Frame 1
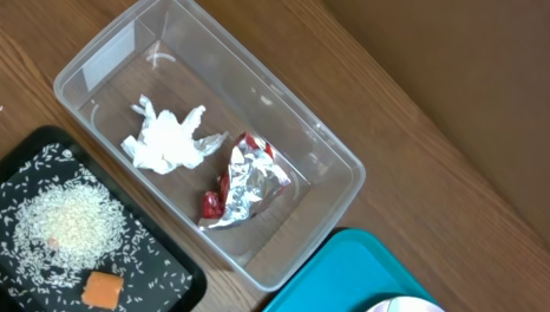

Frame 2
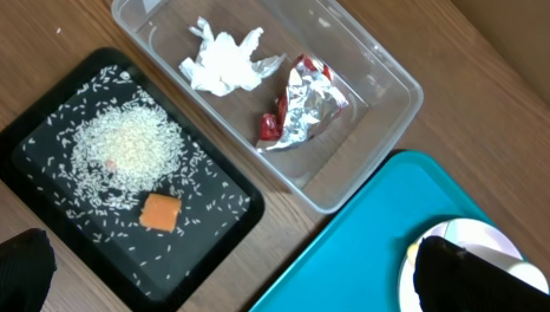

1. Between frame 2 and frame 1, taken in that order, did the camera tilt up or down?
up
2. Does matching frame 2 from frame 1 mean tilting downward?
yes
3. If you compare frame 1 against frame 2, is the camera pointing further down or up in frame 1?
up
